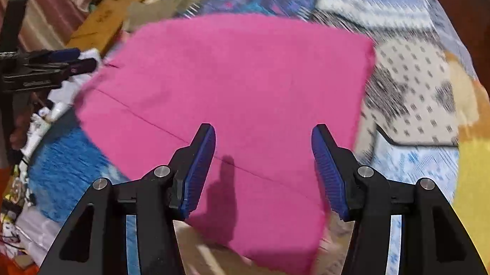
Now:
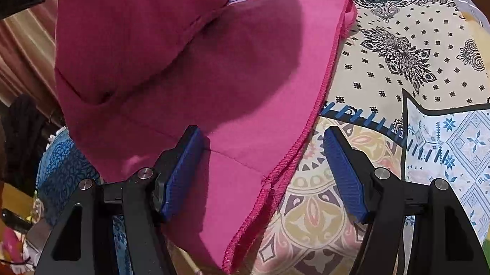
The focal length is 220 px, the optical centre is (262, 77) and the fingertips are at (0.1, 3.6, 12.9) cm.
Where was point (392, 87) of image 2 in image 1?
[364, 120]
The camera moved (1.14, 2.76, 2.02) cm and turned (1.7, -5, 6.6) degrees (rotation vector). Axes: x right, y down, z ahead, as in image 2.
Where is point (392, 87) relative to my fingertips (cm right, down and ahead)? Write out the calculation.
Match in image 1: (364, 120)
Lens distortion: too large to triangulate
Depth ≈ 16.3 cm
Right of the camera ≈ 11.0 cm
Down from the camera ≈ 0.9 cm
From the fingertips = (right, down, depth) - fingertips = (11.0, 0.9, 16.3) - (0.1, 3.6, 12.9) = (10.9, -2.7, 3.4) cm
Would the fingertips close on that exact spot? no
